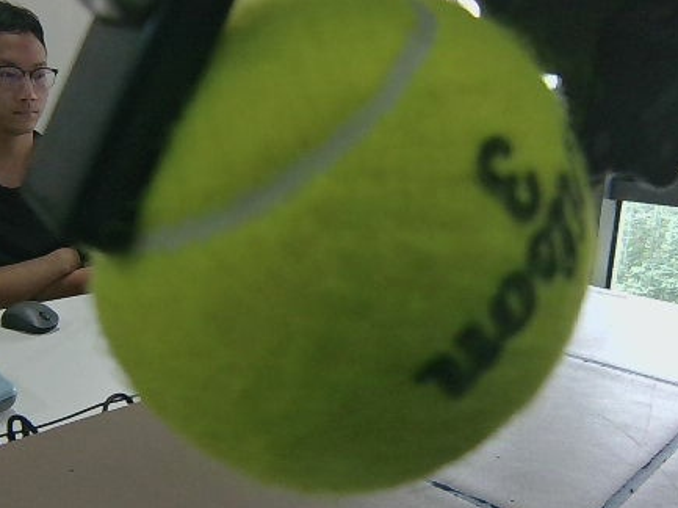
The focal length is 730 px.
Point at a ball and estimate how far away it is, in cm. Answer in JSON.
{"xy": [346, 289], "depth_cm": 12.9}
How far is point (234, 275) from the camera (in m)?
0.13
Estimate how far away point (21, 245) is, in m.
1.59
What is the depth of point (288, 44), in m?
0.13
